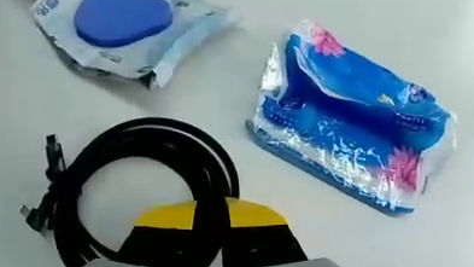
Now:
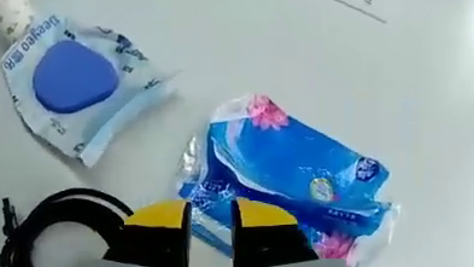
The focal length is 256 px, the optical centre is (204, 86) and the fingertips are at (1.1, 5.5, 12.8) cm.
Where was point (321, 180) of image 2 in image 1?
[385, 97]
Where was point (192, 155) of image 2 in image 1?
[273, 68]
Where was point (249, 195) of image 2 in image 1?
[328, 106]
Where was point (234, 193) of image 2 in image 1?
[313, 108]
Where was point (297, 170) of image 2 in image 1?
[364, 87]
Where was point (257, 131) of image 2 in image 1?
[321, 56]
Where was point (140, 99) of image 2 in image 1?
[202, 27]
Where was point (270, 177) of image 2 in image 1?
[346, 88]
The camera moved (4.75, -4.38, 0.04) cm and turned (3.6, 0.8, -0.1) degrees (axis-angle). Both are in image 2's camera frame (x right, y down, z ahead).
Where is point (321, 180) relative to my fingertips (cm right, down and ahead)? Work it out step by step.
In image 1: (385, 97)
Lens distortion: too large to triangulate
Depth ~ 14.6 cm
Right of the camera ~ 7.6 cm
Down from the camera ~ 6.1 cm
Offset = (right, down, depth) - fingertips = (7.6, 6.1, 14.6) - (1.1, 5.5, 12.8) = (6.5, 0.6, 1.8) cm
Between the fingers? no
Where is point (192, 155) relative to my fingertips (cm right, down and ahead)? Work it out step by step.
In image 1: (273, 68)
Lens distortion: small
With the camera's turn undone = (273, 68) rotated by (-3.6, -0.8, 0.1) degrees = (269, 84)
Parallax in x = 269 - 192 = 77 px
Pixels from centre = 269 - 204 = 65 px
Depth = (focal length * move right - pixels from centre * move ahead) / parallax = (256 * 4.75 - 65 * 0.04) / 77 = (1216 - 2.6) / 77 = 1213.4 / 77 = 15.8 cm
Right of the camera = (x - centre x) * depth / focal length = (192 - 204) * 15.8 / 256 = -0.7 cm
Down from the camera = (y - centre y) * depth / focal length = (155 - 86) * 15.8 / 256 = 4.3 cm
Offset = (right, down, depth) - fingertips = (-0.7, 4.3, 15.8) - (1.1, 5.5, 12.8) = (-1.8, -1.2, 3.0) cm
Between the fingers? no
